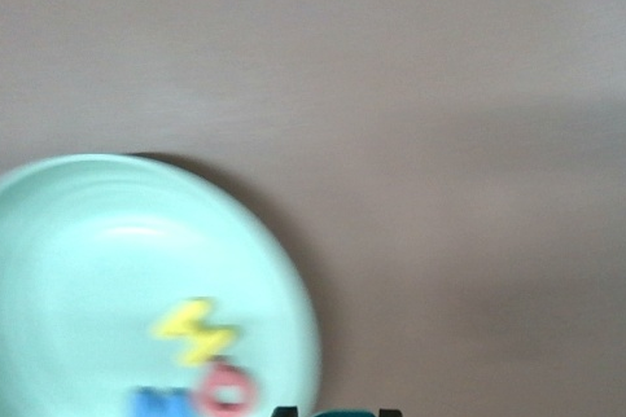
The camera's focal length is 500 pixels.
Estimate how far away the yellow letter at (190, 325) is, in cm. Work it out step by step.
Physical size ≈ 3.6 cm
Opposite edges: (174, 307), (218, 356)
Size in the image = sqrt((218 - 174)^2 + (356 - 307)^2) = 66 px
Depth = focal length * physical size / size in the image = 500 * 3.6 / 66 = 27.3 cm
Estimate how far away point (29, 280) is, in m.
0.274
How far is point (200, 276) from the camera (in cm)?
26.9
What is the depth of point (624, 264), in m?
0.264
